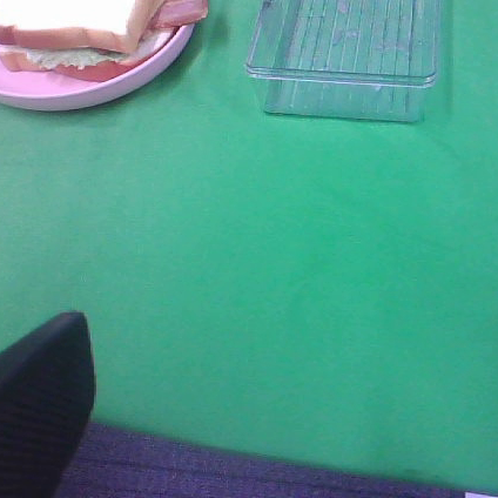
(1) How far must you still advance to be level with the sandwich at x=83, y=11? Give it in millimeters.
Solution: Around 355 millimeters
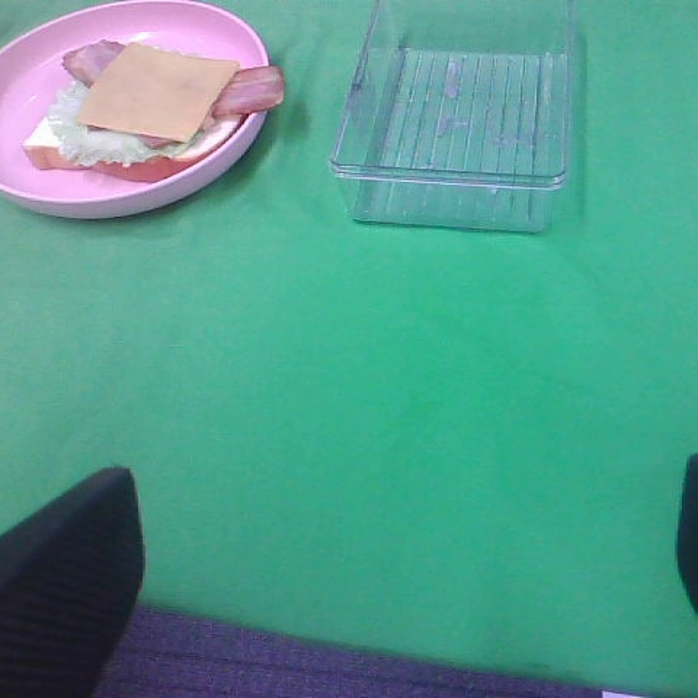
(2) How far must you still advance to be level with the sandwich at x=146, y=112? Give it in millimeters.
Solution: Around 354 millimeters
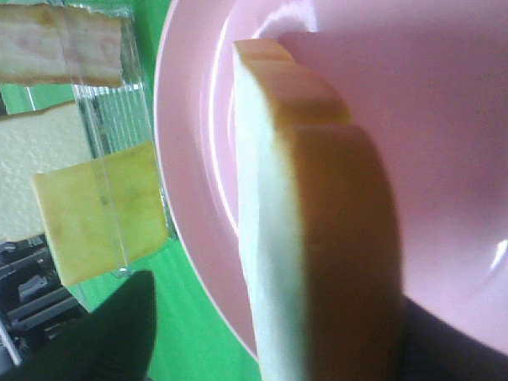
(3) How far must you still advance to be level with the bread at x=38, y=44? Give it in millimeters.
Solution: Around 138 millimeters
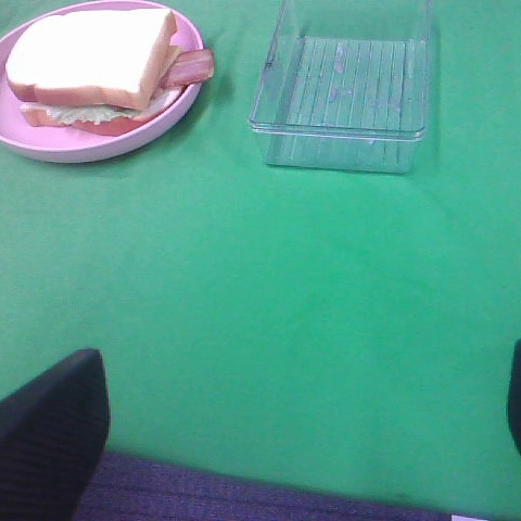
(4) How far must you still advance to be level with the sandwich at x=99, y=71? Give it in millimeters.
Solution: Around 355 millimeters
